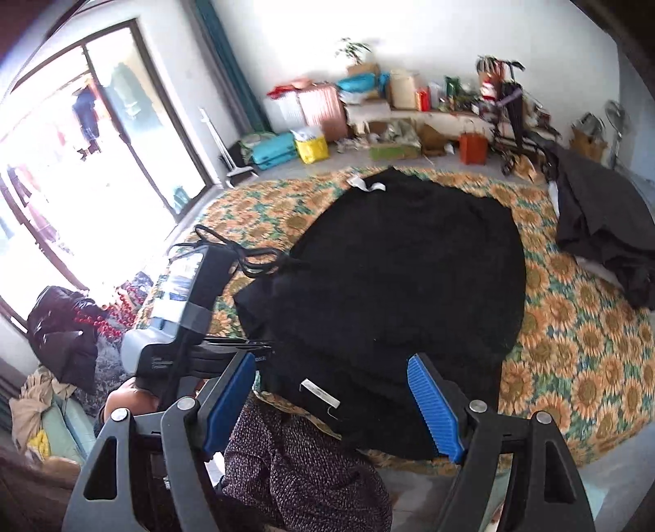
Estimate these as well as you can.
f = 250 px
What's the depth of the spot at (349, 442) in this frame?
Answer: Close to 27.2 centimeters.
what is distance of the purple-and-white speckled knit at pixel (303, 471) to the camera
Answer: That's 32.8 centimeters.
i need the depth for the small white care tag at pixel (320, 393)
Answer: Close to 29.7 centimeters.
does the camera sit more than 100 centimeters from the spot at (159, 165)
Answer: Yes.
